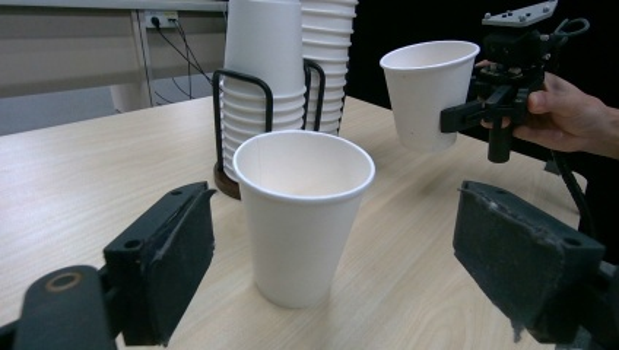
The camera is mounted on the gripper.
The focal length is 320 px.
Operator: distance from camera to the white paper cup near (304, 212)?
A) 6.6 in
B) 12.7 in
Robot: A
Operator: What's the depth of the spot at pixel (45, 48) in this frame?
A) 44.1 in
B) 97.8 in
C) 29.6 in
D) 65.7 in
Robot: A
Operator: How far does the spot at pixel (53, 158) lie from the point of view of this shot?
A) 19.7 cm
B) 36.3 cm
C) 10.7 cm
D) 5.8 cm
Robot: B
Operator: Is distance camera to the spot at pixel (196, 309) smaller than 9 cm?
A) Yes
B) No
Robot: B
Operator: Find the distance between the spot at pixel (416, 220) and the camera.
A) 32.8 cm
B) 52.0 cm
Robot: A
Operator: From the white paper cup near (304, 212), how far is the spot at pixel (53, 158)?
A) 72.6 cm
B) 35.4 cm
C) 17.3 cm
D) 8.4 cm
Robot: B
